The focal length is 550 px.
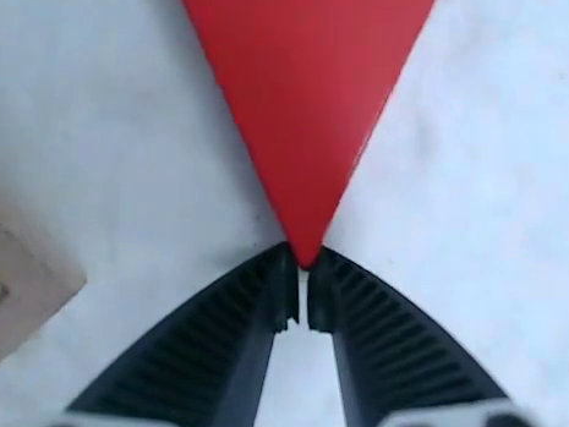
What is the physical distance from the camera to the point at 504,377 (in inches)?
5.22

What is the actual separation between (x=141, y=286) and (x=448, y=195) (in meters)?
0.071

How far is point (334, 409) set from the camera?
0.137 m

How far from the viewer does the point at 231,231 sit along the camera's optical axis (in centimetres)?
12.3

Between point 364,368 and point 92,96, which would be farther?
point 92,96

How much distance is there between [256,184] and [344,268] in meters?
0.026

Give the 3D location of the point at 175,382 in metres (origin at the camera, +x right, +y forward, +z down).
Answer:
(-0.017, 0.091, 0.027)

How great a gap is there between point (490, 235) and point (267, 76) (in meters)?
0.060

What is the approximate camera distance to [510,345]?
0.130 m

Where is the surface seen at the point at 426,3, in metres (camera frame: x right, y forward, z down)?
(0.026, 0.099, -0.039)

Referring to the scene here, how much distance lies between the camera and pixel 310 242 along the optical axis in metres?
0.117

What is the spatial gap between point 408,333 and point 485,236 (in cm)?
3.5

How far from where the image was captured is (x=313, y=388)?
13.6 centimetres

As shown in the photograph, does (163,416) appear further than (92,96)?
No

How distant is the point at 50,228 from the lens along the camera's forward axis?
125mm

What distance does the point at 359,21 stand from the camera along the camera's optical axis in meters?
0.101

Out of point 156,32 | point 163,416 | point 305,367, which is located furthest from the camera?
point 305,367

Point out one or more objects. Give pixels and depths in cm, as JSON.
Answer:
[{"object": "red triangle", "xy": [310, 60], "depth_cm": 10.3}]
